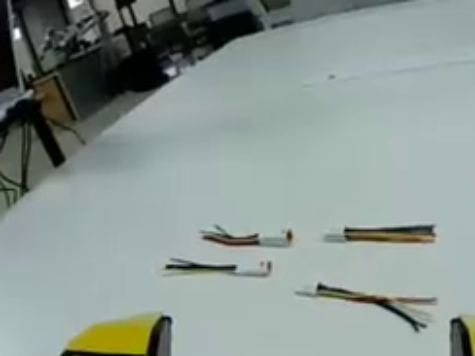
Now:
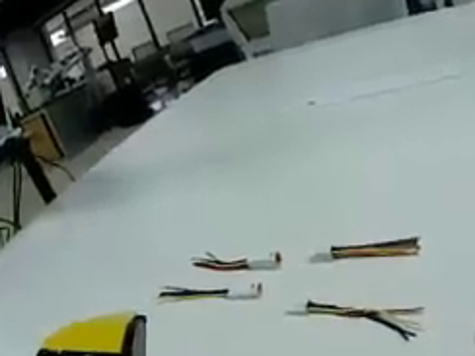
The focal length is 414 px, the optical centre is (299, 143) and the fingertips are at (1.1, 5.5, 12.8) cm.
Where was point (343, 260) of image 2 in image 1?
[356, 243]
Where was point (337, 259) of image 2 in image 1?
[350, 241]
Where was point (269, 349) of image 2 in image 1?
[278, 331]
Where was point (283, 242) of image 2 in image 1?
[295, 219]
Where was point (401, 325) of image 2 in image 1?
[412, 315]
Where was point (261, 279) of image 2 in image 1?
[271, 256]
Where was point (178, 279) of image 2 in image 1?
[185, 251]
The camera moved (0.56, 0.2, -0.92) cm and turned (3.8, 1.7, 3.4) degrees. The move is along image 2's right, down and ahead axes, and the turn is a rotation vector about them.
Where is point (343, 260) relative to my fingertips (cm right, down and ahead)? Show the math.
Match in image 1: (356, 243)
Lens distortion: small
Without the rotation = (356, 243) rotated by (-3.8, -1.7, -3.4) degrees = (351, 269)
Parallax in y = 269 - 260 = 9 px, too small to triangulate
Depth by eye ≈ 30.1 cm
Right of the camera ≈ 3.3 cm
Down from the camera ≈ 8.8 cm
Offset = (right, down, depth) - fingertips = (3.3, 8.8, 30.1) - (1.1, 5.5, 12.8) = (2.2, 3.3, 17.3) cm
Between the fingers? no
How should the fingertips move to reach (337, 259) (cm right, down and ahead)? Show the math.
Match in image 1: (350, 241)
Lens distortion: small
Without the rotation = (350, 241) rotated by (-3.8, -1.7, -3.4) degrees = (345, 267)
Parallax in x = 345 - 337 = 8 px, too small to triangulate
Depth by eye ≈ 30.3 cm
Right of the camera ≈ 2.9 cm
Down from the camera ≈ 8.8 cm
Offset = (right, down, depth) - fingertips = (2.9, 8.8, 30.3) - (1.1, 5.5, 12.8) = (1.8, 3.3, 17.5) cm
Between the fingers? no
